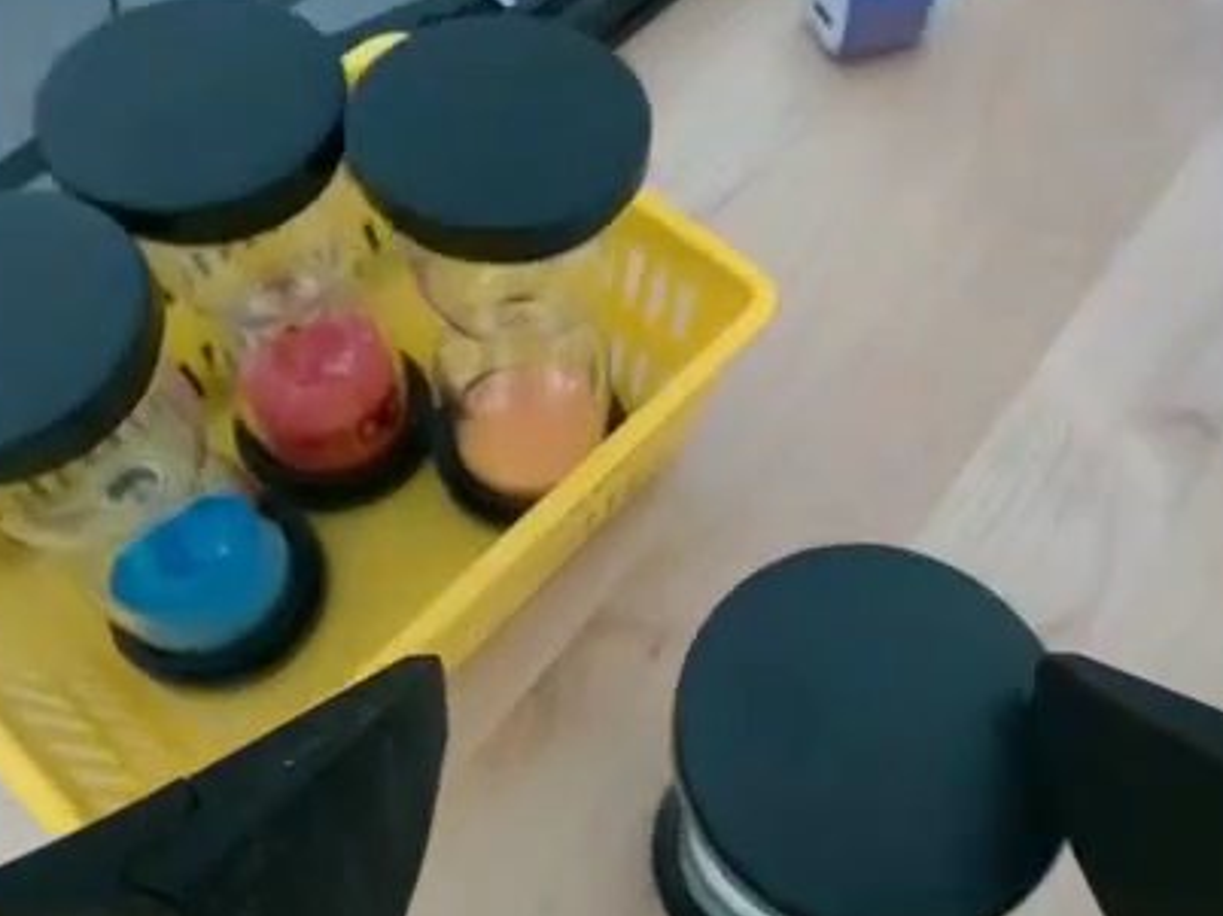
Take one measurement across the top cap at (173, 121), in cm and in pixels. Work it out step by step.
Physical span ~ 4.5 cm
Opposite edges: (38, 121), (342, 121)
Span in pixels = 342 - 38 = 304 px
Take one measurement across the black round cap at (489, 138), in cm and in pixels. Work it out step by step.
Physical span ~ 4.4 cm
Opposite edges: (348, 138), (649, 138)
Span in pixels = 649 - 348 = 301 px
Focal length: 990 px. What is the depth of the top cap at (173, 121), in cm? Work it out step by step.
Distance from the camera = focal length * physical span / span in pixels = 990 * 4.5 / 304 = 14.7 cm
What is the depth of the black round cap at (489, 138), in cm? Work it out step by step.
Distance from the camera = focal length * physical span / span in pixels = 990 * 4.4 / 301 = 14.5 cm
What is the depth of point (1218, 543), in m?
0.232
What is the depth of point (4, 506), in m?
0.144
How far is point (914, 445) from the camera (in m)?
0.241
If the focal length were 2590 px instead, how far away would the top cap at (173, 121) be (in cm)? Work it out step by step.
Distance from the camera = focal length * physical span / span in pixels = 2590 * 4.5 / 304 = 38.3 cm
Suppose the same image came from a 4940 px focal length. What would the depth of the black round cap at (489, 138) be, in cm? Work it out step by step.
Distance from the camera = focal length * physical span / span in pixels = 4940 * 4.4 / 301 = 72.2 cm
